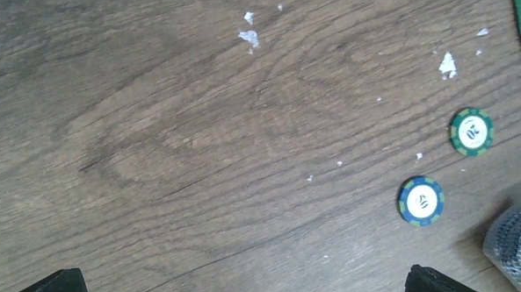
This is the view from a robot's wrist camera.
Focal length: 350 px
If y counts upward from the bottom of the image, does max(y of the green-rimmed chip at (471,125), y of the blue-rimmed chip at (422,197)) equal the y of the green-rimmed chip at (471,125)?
Yes

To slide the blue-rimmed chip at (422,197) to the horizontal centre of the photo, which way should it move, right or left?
Left

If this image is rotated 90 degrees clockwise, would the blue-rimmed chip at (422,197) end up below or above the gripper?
Below

